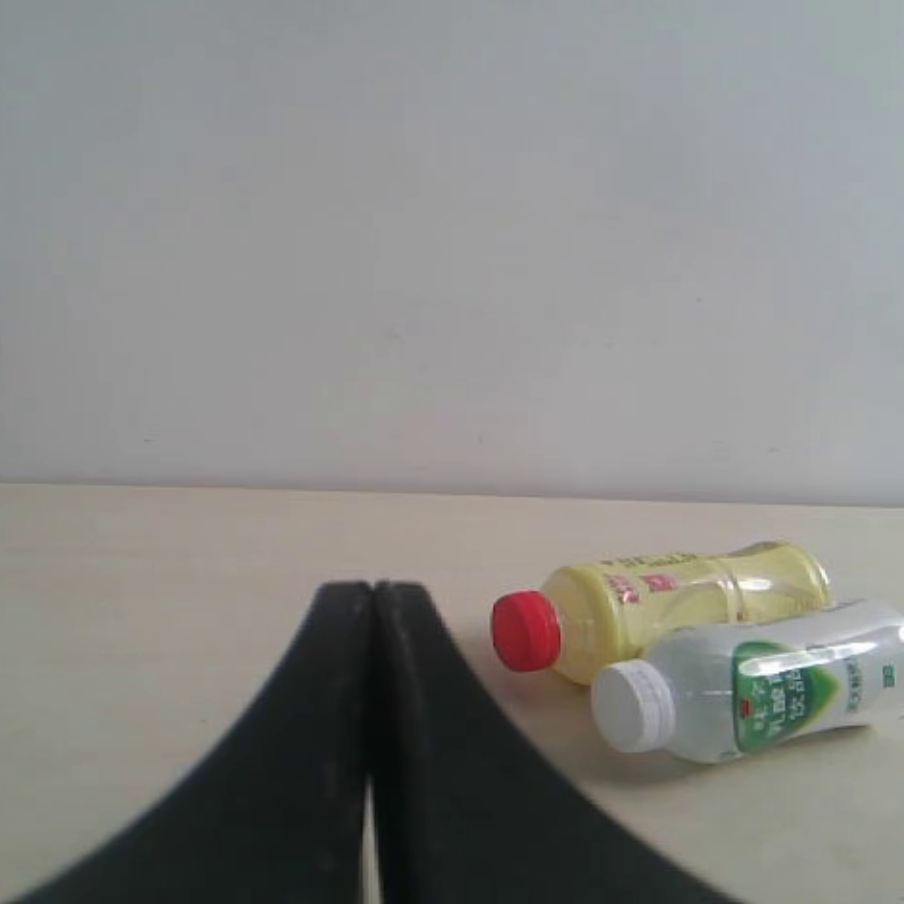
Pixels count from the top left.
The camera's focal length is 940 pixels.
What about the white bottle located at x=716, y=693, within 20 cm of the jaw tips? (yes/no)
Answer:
no
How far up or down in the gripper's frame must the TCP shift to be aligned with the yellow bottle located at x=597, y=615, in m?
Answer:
It's 0.203 m down in the gripper's frame.
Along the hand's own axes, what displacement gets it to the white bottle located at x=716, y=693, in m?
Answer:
The gripper should go 0.157 m to the right, 0.207 m down and 0.260 m forward.
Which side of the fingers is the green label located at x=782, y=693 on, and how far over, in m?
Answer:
Maybe 0.191 m to the right.
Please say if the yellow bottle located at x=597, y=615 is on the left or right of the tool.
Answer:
Looks like right.
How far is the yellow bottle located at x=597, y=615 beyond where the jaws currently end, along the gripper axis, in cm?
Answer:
31.8 cm or so.
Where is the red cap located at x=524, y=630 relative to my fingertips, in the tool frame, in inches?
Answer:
The hand-frame displacement from the fingertips to the red cap located at x=524, y=630 is 3.1 in to the right, 8.3 in down and 12.5 in forward.
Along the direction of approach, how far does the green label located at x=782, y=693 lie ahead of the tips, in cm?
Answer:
26.9 cm.
